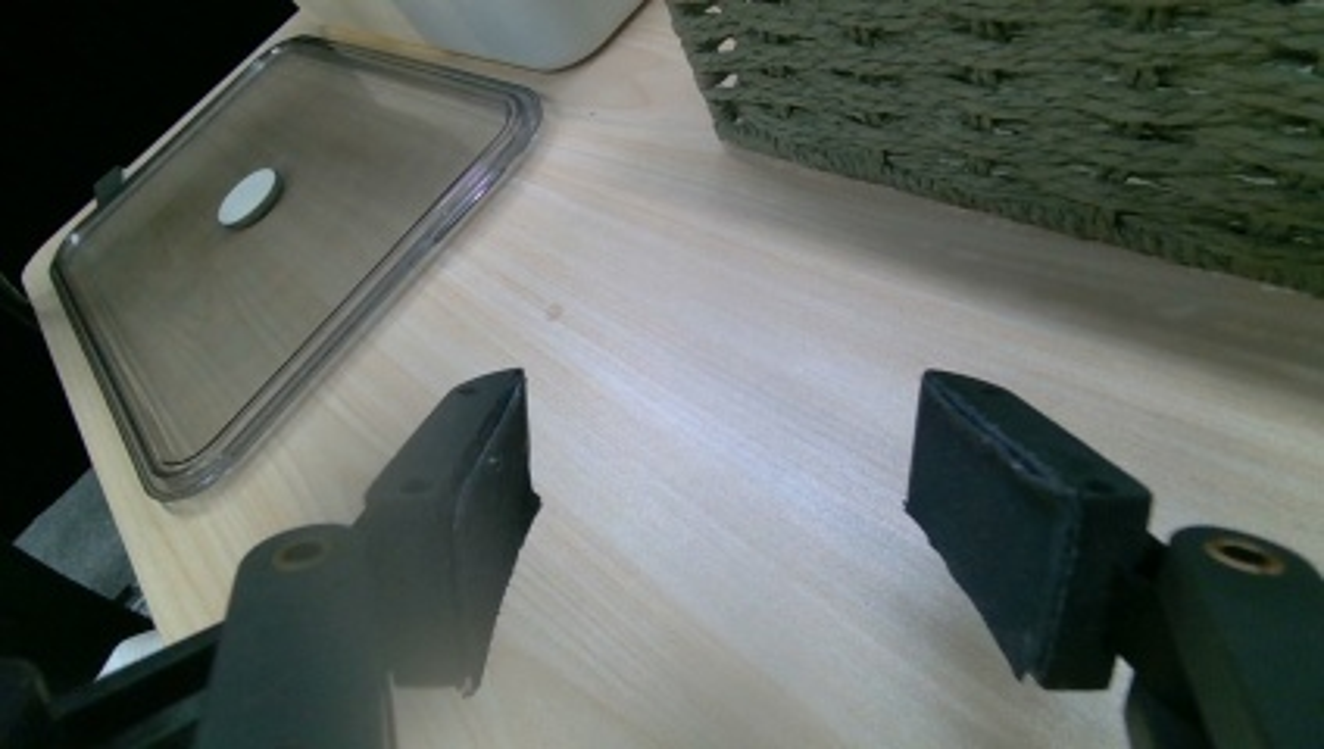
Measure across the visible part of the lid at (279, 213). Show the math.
True span ≈ 20.7 cm
Opposite edges: (107, 398), (421, 63)
Span in the image = sqrt((421 - 107)^2 + (398 - 63)^2) = 459 px
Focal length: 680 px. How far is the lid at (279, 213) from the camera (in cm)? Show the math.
Depth = focal length * true span / span in the image = 680 * 20.7 / 459 = 30.7 cm
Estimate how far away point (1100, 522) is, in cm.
6.5
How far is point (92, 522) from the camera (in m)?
1.353
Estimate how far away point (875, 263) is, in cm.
17.3
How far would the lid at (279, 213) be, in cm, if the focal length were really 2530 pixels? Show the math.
Depth = focal length * true span / span in the image = 2530 * 20.7 / 459 = 114.1 cm
